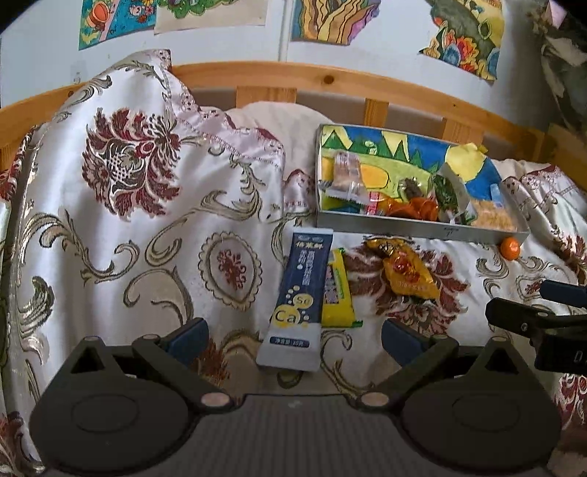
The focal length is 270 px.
The photo places point 247,171 at a depth of 33.4 cm.
Measured from the camera, point 106,177 is 22.9 cm away.
Point 149,264 appears at a camera distance of 20.4 cm.
